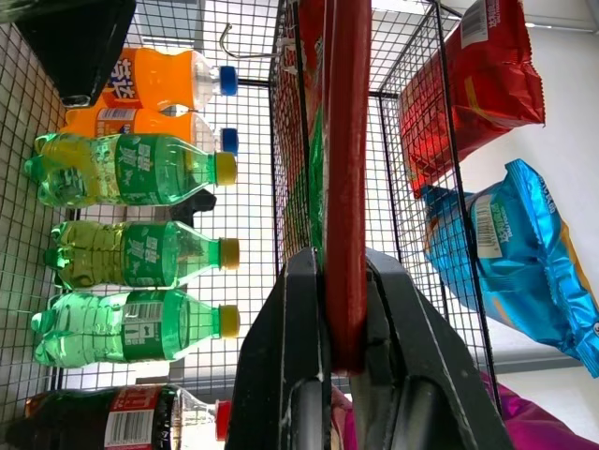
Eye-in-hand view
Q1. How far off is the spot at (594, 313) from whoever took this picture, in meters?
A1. 0.245 m

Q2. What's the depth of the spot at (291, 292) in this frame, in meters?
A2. 0.072 m

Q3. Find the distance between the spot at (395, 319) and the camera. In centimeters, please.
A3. 6.5 cm

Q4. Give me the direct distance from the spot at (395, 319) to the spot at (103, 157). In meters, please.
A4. 0.288 m

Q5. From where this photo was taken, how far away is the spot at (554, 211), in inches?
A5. 9.7 in

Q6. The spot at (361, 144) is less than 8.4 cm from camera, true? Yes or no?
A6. yes

